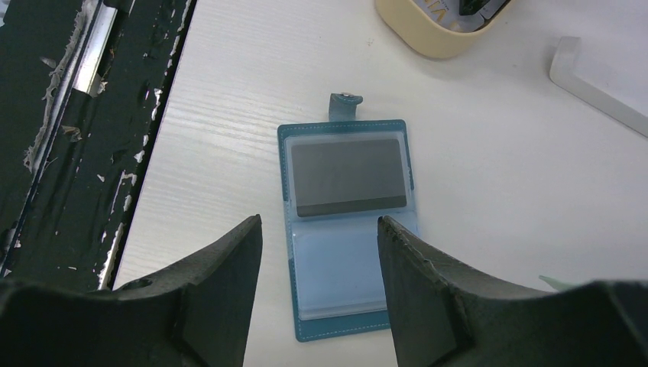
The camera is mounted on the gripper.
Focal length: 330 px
estimated 3D distance, the spot at pixel column 628, row 241 to the spot at pixel column 131, row 197: 0.416 m.
point-to-point distance the spot at pixel column 277, row 216–the spot at pixel column 111, row 287: 0.122 m.
the spot at pixel column 293, row 218 / the spot at pixel column 321, row 72 distance: 0.121 m.
